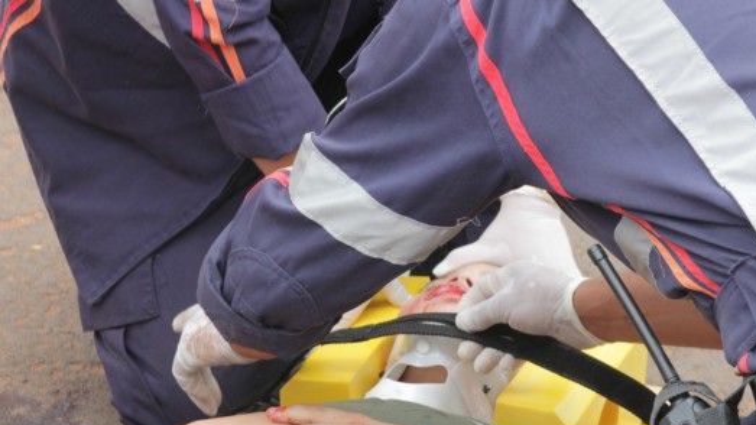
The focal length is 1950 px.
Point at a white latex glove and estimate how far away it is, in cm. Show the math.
Location: (522, 310)
Opposite edges: (457, 317), (571, 304)
Size in pixels = sqrt((571 - 457)**2 + (317 - 304)**2) = 115 px
Physical size ~ 12.0 cm
Depth = focal length * physical size / size in pixels = 1950 * 12.0 / 115 = 203.5 cm
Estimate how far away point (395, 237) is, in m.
1.609
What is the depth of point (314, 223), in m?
1.634
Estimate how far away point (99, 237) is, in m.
2.261
